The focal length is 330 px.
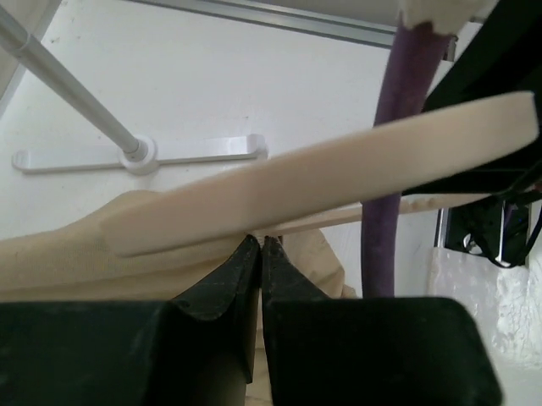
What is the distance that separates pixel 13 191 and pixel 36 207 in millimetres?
48

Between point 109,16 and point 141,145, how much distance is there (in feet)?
0.954

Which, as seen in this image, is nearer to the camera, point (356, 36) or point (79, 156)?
point (79, 156)

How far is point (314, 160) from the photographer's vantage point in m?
0.088

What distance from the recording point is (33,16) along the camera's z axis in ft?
1.901

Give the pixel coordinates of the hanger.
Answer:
(339,179)

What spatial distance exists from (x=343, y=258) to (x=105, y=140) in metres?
0.403

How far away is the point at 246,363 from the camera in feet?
0.309

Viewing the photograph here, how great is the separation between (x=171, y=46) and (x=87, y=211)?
1.011ft

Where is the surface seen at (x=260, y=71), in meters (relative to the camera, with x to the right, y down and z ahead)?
(-0.021, -0.224, 0.543)

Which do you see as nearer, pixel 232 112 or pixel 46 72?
pixel 46 72

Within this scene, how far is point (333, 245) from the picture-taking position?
467 millimetres

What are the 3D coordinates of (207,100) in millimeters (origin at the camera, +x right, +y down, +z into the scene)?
(-105, -173, 531)

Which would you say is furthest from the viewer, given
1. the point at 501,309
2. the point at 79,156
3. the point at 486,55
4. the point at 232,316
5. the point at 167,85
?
the point at 167,85

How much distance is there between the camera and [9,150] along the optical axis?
0.516 metres

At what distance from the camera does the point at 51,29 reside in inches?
22.64

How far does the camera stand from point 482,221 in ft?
1.527

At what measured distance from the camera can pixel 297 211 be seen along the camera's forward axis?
0.093m
